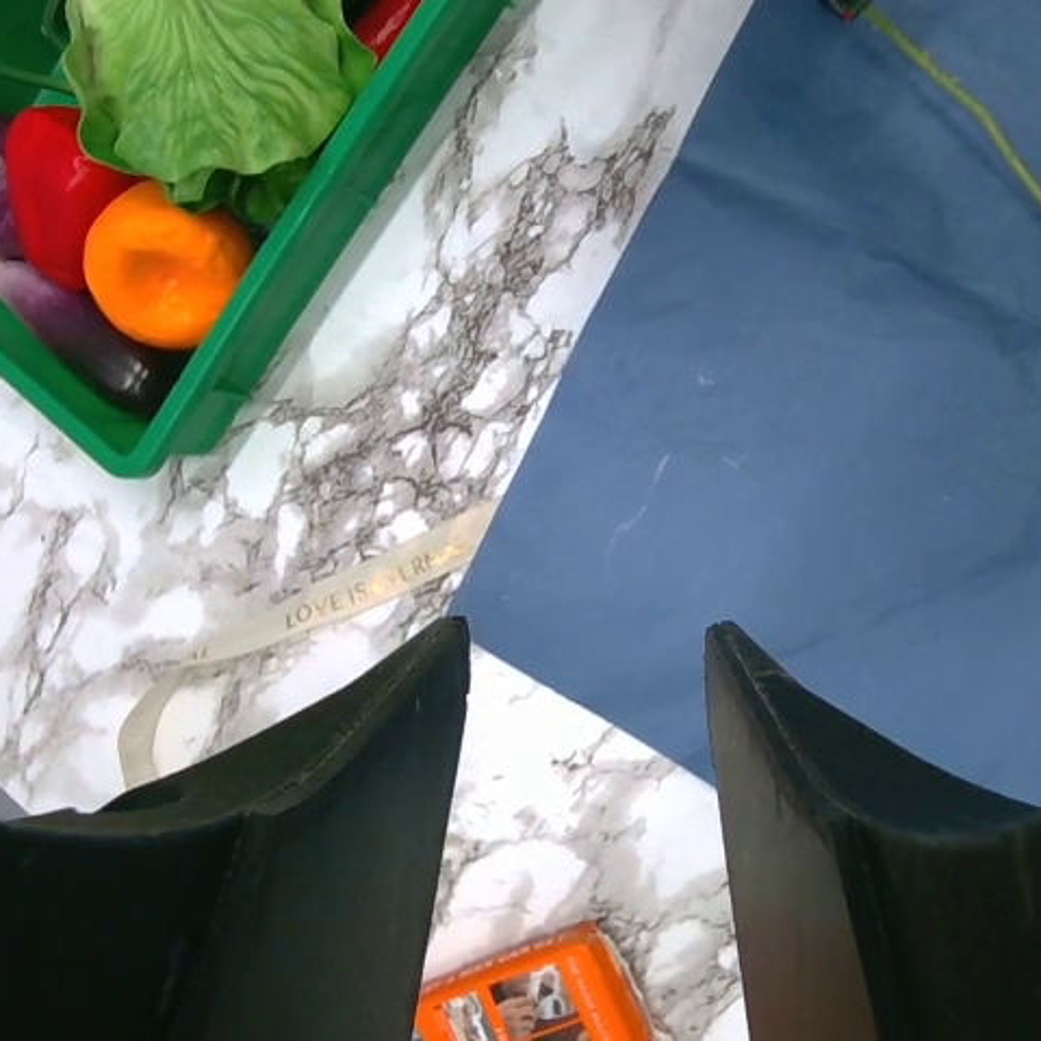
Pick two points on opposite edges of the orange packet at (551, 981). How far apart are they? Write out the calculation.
Real span ≈ 10.4 cm
Edges: (434, 981), (630, 981)
Apparent span = 630 − 434 = 196 px
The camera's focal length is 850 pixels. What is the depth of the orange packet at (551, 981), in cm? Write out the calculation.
Depth = focal length × real span ÷ apparent span = 850 × 10.4 ÷ 196 = 45.1 cm
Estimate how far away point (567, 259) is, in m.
0.439
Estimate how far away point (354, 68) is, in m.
0.404
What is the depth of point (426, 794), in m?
0.116
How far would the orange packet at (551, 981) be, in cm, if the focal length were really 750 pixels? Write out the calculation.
Depth = focal length × real span ÷ apparent span = 750 × 10.4 ÷ 196 = 39.8 cm
